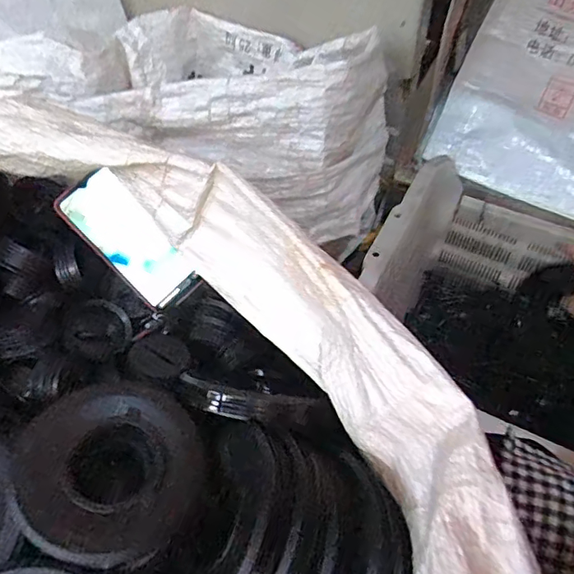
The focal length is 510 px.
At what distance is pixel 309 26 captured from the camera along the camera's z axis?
3.779 ft

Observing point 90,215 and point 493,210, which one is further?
point 493,210

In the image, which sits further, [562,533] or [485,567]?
[562,533]

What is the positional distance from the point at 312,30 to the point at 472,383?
2.756 ft

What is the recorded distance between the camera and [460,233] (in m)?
0.942

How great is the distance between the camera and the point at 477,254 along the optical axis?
956 millimetres

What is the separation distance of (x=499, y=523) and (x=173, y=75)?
96.8 centimetres

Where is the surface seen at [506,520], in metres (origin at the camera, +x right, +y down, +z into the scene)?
(0.126, 0.134, 0.294)

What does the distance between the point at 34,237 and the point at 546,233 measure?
2.501 ft

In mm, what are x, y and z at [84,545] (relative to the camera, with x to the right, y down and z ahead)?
(-132, 169, 334)

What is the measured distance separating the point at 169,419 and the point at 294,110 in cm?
41.6

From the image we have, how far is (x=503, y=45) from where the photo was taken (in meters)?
0.881

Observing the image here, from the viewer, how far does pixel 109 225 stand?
21.47 inches

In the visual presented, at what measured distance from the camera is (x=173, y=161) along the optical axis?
1.376ft

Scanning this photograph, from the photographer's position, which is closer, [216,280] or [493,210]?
[216,280]

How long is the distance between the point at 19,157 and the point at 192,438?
0.290 meters

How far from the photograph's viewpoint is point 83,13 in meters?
0.948

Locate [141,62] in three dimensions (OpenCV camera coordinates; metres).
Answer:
(-0.264, -0.405, 0.924)

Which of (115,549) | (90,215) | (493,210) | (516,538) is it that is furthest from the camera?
(493,210)

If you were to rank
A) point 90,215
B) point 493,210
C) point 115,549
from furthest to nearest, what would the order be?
point 493,210 > point 90,215 > point 115,549

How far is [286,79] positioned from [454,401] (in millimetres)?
449

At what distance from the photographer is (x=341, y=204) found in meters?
0.713

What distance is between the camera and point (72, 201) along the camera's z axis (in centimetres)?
53.2
